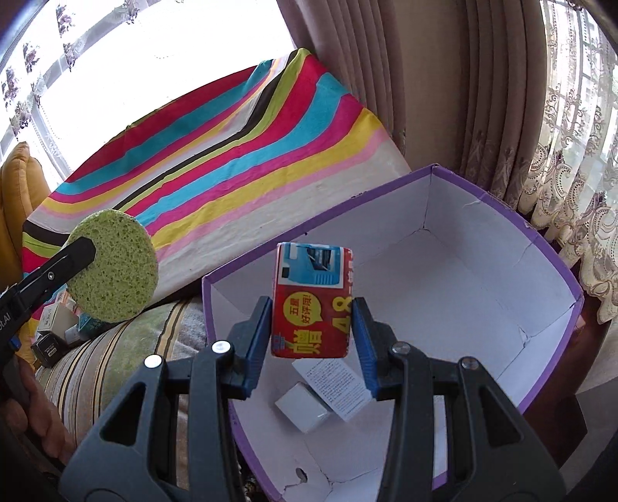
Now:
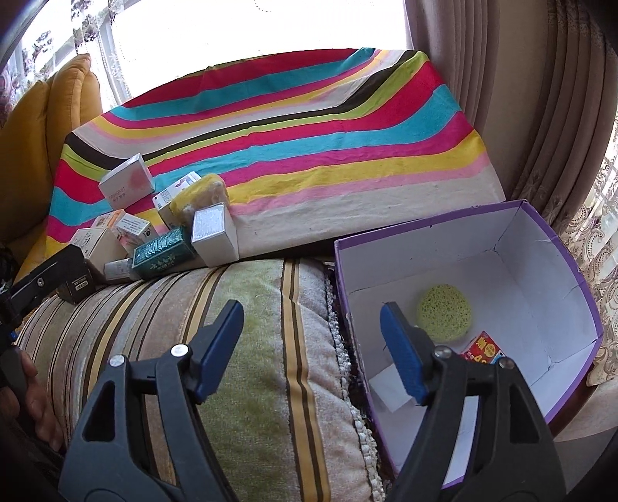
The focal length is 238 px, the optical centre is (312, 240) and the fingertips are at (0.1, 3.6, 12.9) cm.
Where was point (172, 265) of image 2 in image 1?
[104, 323]
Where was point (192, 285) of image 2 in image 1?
[109, 339]
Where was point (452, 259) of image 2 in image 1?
[370, 253]
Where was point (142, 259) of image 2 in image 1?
[83, 323]
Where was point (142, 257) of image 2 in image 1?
[83, 321]
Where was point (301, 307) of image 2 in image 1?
[176, 344]
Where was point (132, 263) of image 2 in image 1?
[78, 327]
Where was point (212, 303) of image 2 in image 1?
[115, 349]
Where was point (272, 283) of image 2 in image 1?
[157, 326]
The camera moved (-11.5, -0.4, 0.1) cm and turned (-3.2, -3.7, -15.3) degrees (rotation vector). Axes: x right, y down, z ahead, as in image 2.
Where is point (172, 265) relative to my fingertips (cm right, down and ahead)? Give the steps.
In image 1: (104, 323)
Lens distortion: too large to triangulate
Depth by eye ≈ 21.5 cm
Right of the camera ≈ -14.6 cm
Down from the camera ≈ 2.6 cm
From the fingertips = (right, down, depth) - fingertips = (-14.6, 2.6, 21.5) - (0.1, 3.6, 12.9) = (-14.7, -1.0, 8.6) cm
Between the fingers? no
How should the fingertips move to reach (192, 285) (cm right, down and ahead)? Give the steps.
In image 1: (109, 339)
Lens distortion: too large to triangulate
Depth by eye ≈ 17.5 cm
Right of the camera ≈ -9.9 cm
Down from the camera ≈ 3.7 cm
From the fingertips = (right, down, depth) - fingertips = (-9.9, 3.7, 17.5) - (0.1, 3.6, 12.9) = (-10.0, 0.1, 4.6) cm
Between the fingers? no
